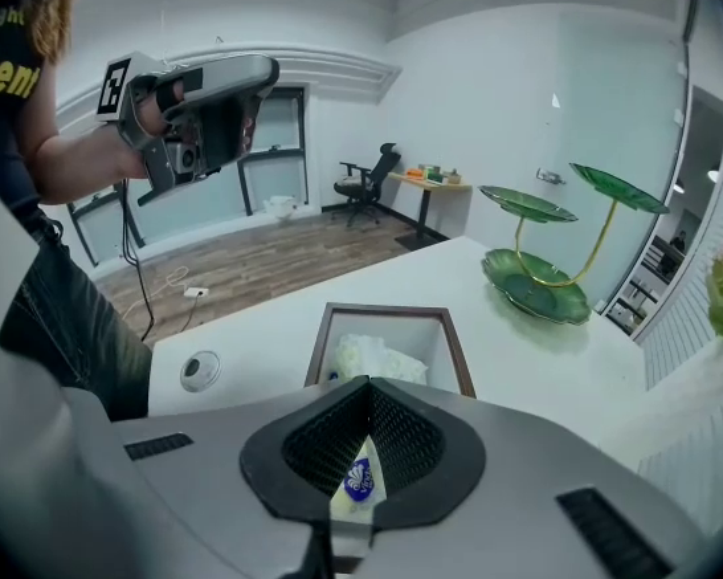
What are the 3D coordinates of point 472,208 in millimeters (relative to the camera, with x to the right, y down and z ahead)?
(1122, -815, 1774)

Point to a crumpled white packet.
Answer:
(375, 359)

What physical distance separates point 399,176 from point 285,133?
74.72 inches

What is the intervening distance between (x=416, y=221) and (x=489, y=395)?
2.59m

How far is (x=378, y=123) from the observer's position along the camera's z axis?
7.903 feet

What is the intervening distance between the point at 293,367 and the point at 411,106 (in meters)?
2.86

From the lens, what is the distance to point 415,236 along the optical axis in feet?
7.83

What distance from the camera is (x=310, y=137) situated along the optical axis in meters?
2.19

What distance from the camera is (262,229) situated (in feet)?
8.03

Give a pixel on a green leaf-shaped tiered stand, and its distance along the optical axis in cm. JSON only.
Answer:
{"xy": [548, 269], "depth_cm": 38.8}

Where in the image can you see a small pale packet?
[355,478]

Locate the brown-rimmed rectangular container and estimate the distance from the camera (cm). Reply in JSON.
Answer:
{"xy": [319, 343], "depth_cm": 17.8}

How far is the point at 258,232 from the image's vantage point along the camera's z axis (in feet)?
7.84

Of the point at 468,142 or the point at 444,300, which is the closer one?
the point at 444,300

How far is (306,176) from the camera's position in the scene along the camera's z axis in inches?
102.51

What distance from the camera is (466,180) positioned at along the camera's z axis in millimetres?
1677

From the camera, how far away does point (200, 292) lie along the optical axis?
148.1 centimetres

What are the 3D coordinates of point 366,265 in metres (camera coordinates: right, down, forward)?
(0.043, -0.224, 1.875)

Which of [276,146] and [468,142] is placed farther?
[276,146]

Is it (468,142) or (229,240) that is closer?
(468,142)

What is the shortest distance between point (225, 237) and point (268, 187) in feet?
3.00
